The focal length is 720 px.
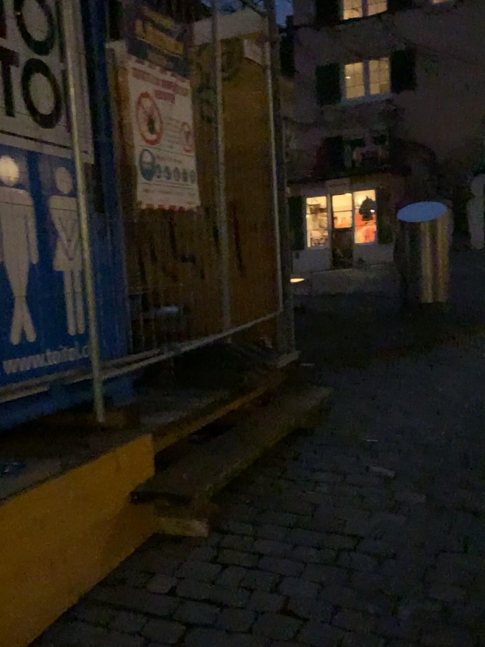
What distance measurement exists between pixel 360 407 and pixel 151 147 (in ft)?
7.05

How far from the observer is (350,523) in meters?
3.01

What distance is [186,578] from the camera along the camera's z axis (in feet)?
8.55

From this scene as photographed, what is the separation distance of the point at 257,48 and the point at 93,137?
1869 millimetres

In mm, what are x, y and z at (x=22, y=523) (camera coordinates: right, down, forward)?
(-688, 624, 2208)

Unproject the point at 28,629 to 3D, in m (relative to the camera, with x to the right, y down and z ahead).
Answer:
(-0.67, 0.96, 2.21)

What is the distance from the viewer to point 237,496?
3.15 meters

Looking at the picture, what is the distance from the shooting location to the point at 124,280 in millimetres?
3026

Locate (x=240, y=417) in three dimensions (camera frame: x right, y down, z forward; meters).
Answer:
(-0.01, 0.50, 3.87)

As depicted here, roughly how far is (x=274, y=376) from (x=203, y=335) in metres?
0.80

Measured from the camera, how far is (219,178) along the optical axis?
155 inches

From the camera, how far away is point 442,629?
2.26 meters

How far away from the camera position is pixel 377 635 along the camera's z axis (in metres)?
2.22

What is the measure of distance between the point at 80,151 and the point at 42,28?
0.45 m

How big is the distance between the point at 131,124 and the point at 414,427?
7.56 feet

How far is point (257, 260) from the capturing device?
15.0 ft

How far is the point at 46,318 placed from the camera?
2614mm

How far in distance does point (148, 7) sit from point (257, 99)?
1388 mm
